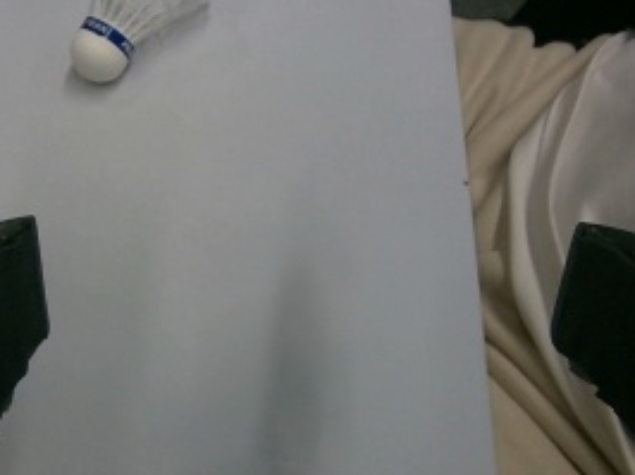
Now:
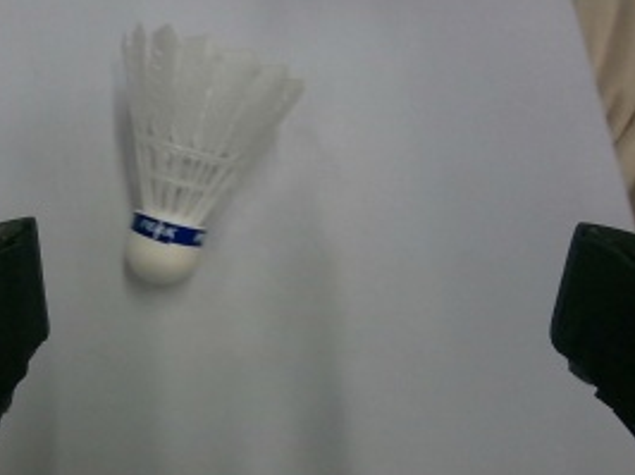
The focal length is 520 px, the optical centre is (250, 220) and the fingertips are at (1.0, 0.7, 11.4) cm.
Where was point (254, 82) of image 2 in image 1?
out of view
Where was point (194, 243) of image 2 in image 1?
[122, 48]
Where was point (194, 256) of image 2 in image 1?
[121, 62]
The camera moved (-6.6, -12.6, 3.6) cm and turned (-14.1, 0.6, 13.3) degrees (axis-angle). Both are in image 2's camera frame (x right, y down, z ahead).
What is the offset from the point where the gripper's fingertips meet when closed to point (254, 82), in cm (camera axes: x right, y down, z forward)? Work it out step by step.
Same point in image 1: out of view, so can't triangulate
Estimated depth ~ 16.1 cm
Right of the camera = (x - centre x) * depth / focal length = (254 - 250) * 16.1 / 520 = 0.1 cm
Down from the camera = (y - centre y) * depth / focal length = (82 - 220) * 16.1 / 520 = -4.3 cm
From the fingertips = (right, down, depth) - fingertips = (0.1, -4.3, 16.1) - (1.0, 0.7, 11.4) = (-0.9, -5.0, 4.7) cm
If I closed now, would that point be between the fingertips? no
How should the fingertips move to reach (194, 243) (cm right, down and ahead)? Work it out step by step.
Same point in image 1: (122, 48)
Lens distortion: small
Without the rotation = (122, 48) rotated by (14.1, -0.6, -13.3) degrees = (45, -68)
Disparity in y = -68 - 243 = -311 px
Pixels from centre = -68 - 220 = -288 px
Depth = (focal length * move down - pixels from centre * move ahead) / disparity = (520 * (-12.6) - (-288) * 3.6) / (-311) = (-6552 - (-1036.8)) / (-311) = -5515.2 / (-311) = 17.7 cm
Right of the camera = (x - centre x) * depth / focal length = (194 - 250) * 17.7 / 520 = -1.9 cm
Down from the camera = (y - centre y) * depth / focal length = (243 - 220) * 17.7 / 520 = 0.8 cm
From the fingertips = (right, down, depth) - fingertips = (-1.9, 0.8, 17.7) - (1.0, 0.7, 11.4) = (-2.9, 0.1, 6.3) cm
If I closed now, would that point be between the fingertips? no
